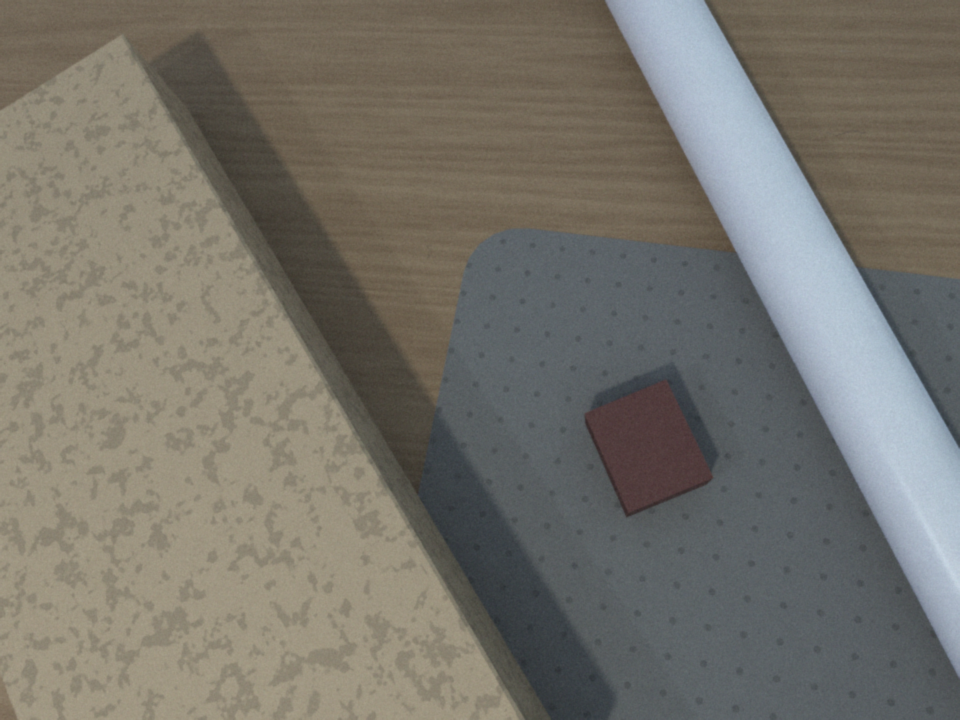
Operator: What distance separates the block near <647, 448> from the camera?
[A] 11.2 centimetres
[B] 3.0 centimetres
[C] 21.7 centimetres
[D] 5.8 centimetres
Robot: C
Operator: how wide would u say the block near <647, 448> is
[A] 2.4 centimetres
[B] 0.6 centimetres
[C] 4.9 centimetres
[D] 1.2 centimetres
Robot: A
